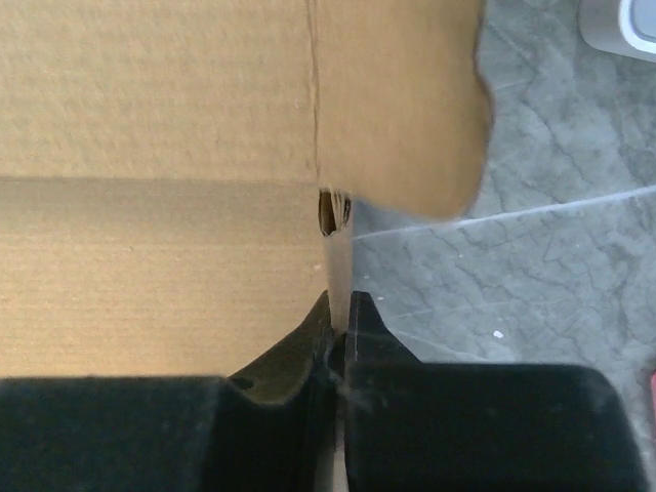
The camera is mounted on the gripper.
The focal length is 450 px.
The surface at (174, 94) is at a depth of 13.4 cm.
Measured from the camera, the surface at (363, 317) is 11.4 cm away.
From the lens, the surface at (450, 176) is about 13.7 cm away.
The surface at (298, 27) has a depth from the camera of 12.5 cm.
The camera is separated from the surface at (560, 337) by 16.5 cm.
